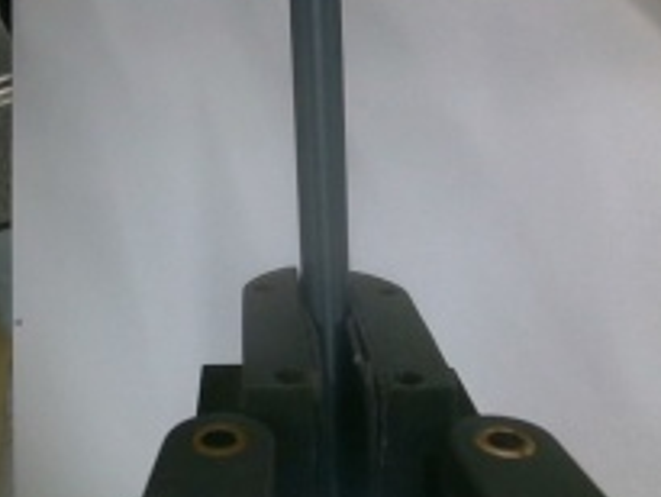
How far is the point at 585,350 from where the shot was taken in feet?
0.652

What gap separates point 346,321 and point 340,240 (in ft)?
0.037

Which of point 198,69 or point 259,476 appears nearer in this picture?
point 259,476

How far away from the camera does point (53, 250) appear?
9.26 inches

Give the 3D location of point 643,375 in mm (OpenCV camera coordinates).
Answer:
(82, 34, 193)

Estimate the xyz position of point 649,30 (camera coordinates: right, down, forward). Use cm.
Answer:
(11.5, -7.9, 27.2)

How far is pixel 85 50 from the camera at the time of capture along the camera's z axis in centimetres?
30.0

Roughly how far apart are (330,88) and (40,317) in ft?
0.542

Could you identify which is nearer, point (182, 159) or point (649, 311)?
point (649, 311)

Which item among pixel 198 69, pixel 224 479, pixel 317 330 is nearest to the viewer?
pixel 224 479

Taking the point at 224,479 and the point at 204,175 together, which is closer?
the point at 224,479

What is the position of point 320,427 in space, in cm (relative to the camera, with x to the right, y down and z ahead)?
(-0.1, 2.2, 8.4)

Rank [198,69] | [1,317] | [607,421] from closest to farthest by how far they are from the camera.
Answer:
1. [607,421]
2. [198,69]
3. [1,317]

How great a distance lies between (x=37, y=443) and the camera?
193mm

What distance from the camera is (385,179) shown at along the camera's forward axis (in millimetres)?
241

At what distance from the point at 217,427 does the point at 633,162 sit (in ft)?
0.662

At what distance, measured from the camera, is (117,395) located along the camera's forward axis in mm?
201

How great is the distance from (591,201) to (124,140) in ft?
0.544

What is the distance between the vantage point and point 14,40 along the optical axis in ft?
1.020

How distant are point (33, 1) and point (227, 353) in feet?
0.729

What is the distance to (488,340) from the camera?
203mm

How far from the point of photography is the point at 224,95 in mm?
273

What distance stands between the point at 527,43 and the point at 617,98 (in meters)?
0.041
